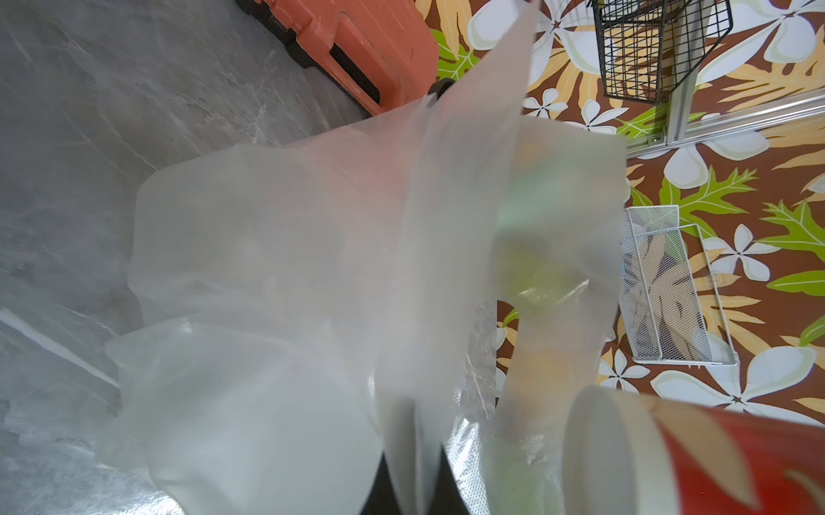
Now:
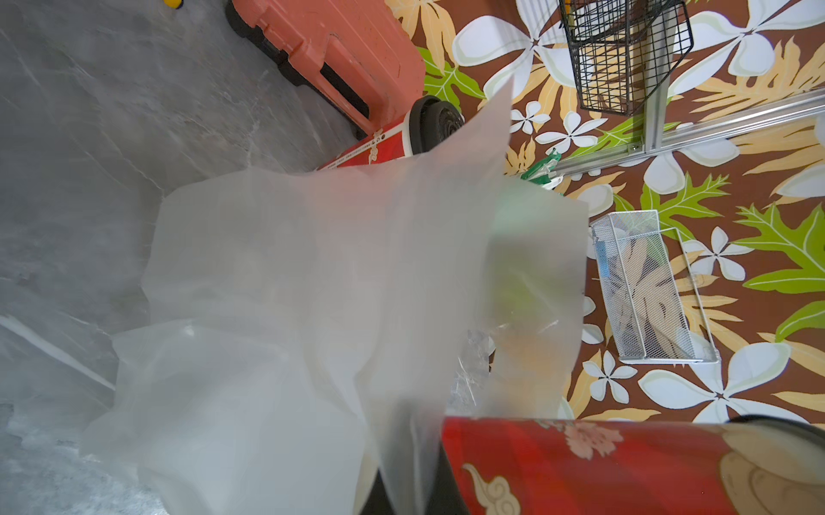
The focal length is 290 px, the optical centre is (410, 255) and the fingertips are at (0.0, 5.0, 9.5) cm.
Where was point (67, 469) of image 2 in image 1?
[67, 466]
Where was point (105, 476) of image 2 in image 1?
[106, 474]
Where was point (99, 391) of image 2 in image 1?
[100, 387]
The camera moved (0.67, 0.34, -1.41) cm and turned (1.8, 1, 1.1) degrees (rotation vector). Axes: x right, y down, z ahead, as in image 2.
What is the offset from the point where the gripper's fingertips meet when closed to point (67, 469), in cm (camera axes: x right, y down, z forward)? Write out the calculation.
Same point in image 1: (67, 466)
Lens distortion: small
With the camera's turn undone = (67, 466) rotated by (-1.8, -1, -1.1) degrees = (50, 492)
Disparity in y = 492 − 469 = 23 px
Pixels from centre = 492 − 255 = 237 px
Depth = (focal length × move down − pixels from centre × move ahead) / disparity = (290 × 0.34 − 237 × (-1.41)) / 23 = (98.6 − (-334.17)) / 23 = 432.77 / 23 = 18.8 cm
Right of the camera ≈ -22.3 cm
Down from the camera ≈ 13.1 cm
From the fingertips = (right, down, depth) − fingertips = (-22.3, 13.1, 18.8) − (0.0, 5.0, 9.5) = (-22.3, 8.1, 9.3) cm
Would closing now pinch that exact spot? no
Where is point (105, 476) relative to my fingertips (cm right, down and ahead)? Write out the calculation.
Same point in image 1: (106, 474)
Lens distortion: small
With the camera's turn undone = (106, 474) rotated by (-1.8, -1, -1.1) degrees = (92, 499)
Disparity in y = 499 − 476 = 23 px
Pixels from centre = 499 − 255 = 244 px
Depth = (focal length × move down − pixels from centre × move ahead) / disparity = (290 × 0.34 − 244 × (-1.41)) / 23 = (98.6 − (-344.04)) / 23 = 442.64 / 23 = 19.2 cm
Right of the camera ≈ -20.3 cm
Down from the camera ≈ 13.8 cm
From the fingertips = (right, down, depth) − fingertips = (-20.3, 13.8, 19.2) − (0.0, 5.0, 9.5) = (-20.3, 8.8, 9.7) cm
Would closing now pinch that exact spot? no
